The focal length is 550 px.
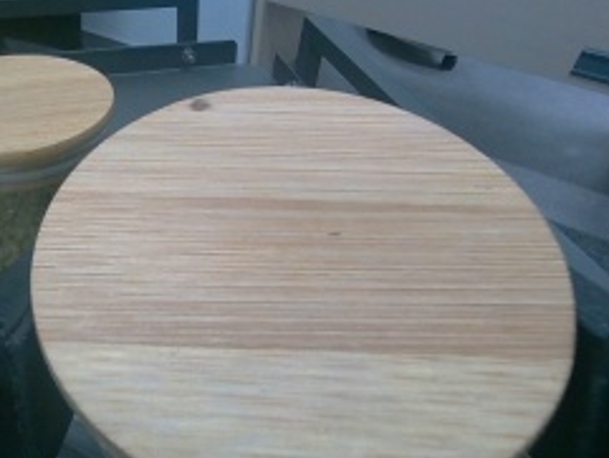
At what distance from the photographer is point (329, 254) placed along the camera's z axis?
0.233 ft

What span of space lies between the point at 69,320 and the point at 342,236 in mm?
36

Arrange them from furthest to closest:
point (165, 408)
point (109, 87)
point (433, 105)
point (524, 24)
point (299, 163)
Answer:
point (433, 105)
point (524, 24)
point (109, 87)
point (299, 163)
point (165, 408)

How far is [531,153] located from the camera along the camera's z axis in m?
1.804

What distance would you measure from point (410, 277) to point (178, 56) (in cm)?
32.8

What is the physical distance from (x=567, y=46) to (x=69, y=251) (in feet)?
5.095

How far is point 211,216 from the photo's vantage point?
0.073 m

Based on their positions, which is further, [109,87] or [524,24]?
[524,24]

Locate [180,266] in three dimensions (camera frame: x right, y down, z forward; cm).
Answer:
(-1.5, 0.5, 6.7)

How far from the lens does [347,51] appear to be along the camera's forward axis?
0.301 m

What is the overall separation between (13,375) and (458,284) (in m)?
0.057

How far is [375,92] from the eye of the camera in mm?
279

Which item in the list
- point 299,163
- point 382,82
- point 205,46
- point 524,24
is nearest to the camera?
point 299,163

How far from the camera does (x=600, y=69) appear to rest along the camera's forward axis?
4.562ft

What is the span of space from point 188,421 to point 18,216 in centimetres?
12.7

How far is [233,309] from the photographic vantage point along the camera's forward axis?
6.4cm

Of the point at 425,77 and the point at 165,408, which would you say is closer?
the point at 165,408

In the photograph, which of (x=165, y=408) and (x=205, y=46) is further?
(x=205, y=46)

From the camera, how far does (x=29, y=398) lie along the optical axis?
0.228 ft

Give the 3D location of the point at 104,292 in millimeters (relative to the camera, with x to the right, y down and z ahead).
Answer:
(-24, 8, 64)

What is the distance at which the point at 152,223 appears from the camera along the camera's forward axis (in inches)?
2.82

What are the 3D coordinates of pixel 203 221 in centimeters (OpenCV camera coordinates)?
(-1.4, -0.1, 7.3)

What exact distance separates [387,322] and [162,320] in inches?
1.01
